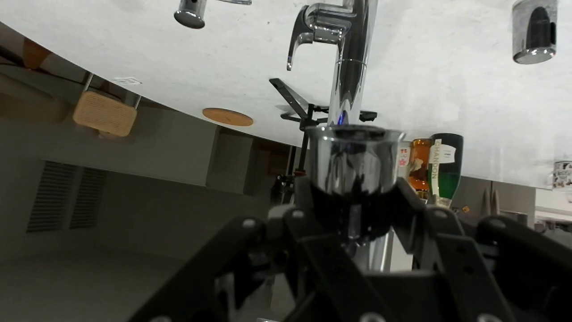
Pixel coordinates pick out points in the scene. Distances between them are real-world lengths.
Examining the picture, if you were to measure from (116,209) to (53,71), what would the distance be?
327.1 cm

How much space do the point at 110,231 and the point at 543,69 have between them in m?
7.060

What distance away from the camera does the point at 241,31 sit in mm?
575

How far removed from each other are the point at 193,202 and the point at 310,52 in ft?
20.018

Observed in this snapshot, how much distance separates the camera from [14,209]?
4681mm

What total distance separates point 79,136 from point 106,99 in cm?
268.8

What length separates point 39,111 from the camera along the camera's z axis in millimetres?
4218

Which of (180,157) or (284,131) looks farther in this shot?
(180,157)

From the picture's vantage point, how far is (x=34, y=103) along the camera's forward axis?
160.31 inches

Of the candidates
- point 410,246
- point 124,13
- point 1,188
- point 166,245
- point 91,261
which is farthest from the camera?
point 166,245

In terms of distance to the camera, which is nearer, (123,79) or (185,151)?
(123,79)

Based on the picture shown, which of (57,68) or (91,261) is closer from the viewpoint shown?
(57,68)

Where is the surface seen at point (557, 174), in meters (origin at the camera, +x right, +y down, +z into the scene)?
(0.891, 0.041, 1.089)

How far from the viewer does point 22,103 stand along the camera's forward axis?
412.2 centimetres

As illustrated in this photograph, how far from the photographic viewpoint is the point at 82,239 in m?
5.982

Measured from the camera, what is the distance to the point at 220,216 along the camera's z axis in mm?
6331

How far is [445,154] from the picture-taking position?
0.989 m

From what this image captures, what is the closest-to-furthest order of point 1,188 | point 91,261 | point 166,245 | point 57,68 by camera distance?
point 57,68, point 1,188, point 91,261, point 166,245

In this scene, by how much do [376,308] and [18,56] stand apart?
4.863 metres

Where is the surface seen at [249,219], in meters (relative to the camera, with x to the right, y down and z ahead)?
(-0.014, 0.021, 0.119)

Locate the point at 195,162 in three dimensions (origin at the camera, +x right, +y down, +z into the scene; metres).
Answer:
(-1.419, 0.005, 5.032)

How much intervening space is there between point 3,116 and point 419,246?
5417 mm

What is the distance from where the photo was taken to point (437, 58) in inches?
22.07
